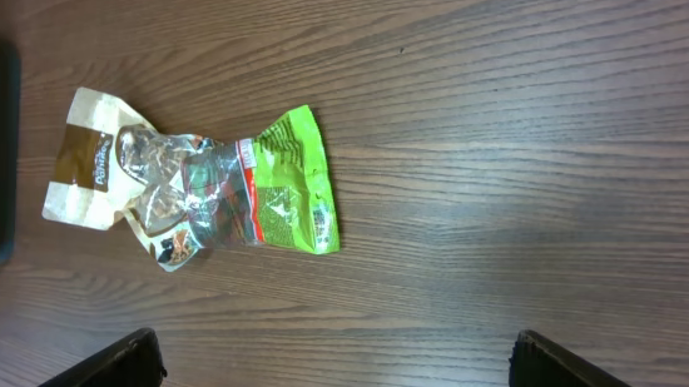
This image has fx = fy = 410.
Input: How far off is the surface at x=476, y=75 from whoever took this picture in cm?
Output: about 35.4 cm
Input: What's the camera's distance to the surface at x=504, y=322 in cm?
Output: about 35.2 cm
Input: i need the depth for the surface at x=85, y=39
Report lengths in cm.
Output: about 53.3 cm
Input: The surface at x=84, y=256 is how far from the camera in cm?
Output: about 55.0 cm
Input: Check whether the surface at x=94, y=274 lies at a greater depth than the surface at x=652, y=163. Reply YES or NO.
Output: YES
